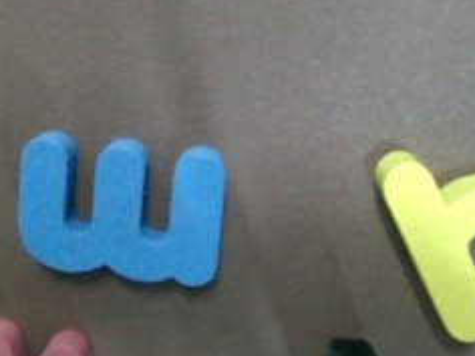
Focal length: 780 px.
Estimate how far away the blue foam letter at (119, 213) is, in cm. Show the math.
Physical span: about 2.4 cm
Opposite edges: (113, 271), (127, 139)
Apparent span = sqrt((127 - 113)^2 + (271 - 139)^2) = 133 px
Distance from the camera = focal length * physical span / apparent span = 780 * 2.4 / 133 = 14.1 cm
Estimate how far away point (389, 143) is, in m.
0.137
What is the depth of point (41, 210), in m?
0.139
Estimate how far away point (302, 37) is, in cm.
13.7
